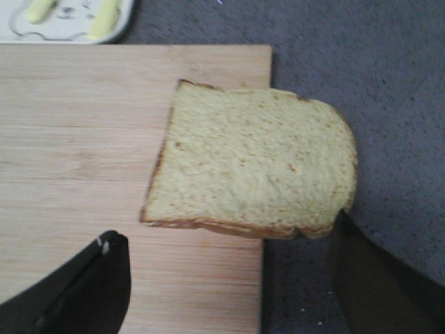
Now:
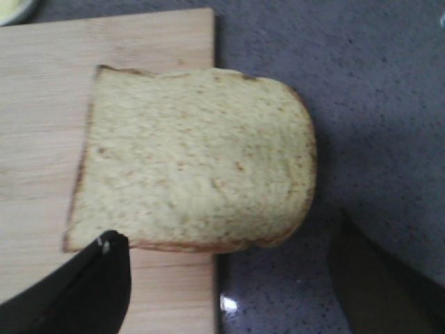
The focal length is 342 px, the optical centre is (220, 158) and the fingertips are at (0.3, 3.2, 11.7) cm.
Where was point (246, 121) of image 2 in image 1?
[298, 132]
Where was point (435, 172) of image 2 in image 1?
out of view
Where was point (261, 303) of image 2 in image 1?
[300, 292]
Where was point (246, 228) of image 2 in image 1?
[296, 218]
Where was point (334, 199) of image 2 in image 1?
[367, 209]
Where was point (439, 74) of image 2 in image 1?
out of view
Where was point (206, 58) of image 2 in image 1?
[264, 82]
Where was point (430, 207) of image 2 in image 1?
out of view
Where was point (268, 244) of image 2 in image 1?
[313, 234]
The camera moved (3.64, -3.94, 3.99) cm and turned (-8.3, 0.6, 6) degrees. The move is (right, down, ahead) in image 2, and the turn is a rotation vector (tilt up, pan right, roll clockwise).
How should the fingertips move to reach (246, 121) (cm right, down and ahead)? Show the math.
In image 1: (298, 132)
Lens distortion: small
Without the rotation = (298, 132) rotated by (8.3, -0.6, -6) degrees = (290, 73)
Disparity in y = 73 - 121 = -48 px
Pixels from centre = 73 - 158 = -85 px
Depth = (focal length * move down - pixels from centre * move ahead) / disparity = (342 * (-3.94) - (-85) * 3.99) / (-48) = (-1347.48 - (-339.15)) / (-48) = -1008.33 / (-48) = 21.0 cm
Right of the camera = (x - centre x) * depth / focal length = (246 - 220) * 21.0 / 342 = 1.6 cm
Down from the camera = (y - centre y) * depth / focal length = (121 - 158) * 21.0 / 342 = -2.3 cm
Offset = (right, down, depth) - fingertips = (1.6, -2.3, 21.0) - (0.3, 3.2, 11.7) = (1.3, -5.5, 9.3) cm
Between the fingers? no
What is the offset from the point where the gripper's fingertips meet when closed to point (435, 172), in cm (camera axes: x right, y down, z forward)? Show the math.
In image 1: out of view, so can't triangulate
Depth ≈ 22.7 cm
Right of the camera = (x - centre x) * depth / focal length = (435 - 220) * 22.7 / 342 = 14.3 cm
Down from the camera = (y - centre y) * depth / focal length = (172 - 158) * 22.7 / 342 = 0.9 cm
Offset = (right, down, depth) - fingertips = (14.3, 0.9, 22.7) - (0.3, 3.2, 11.7) = (14.0, -2.3, 11.0) cm
Between the fingers? no
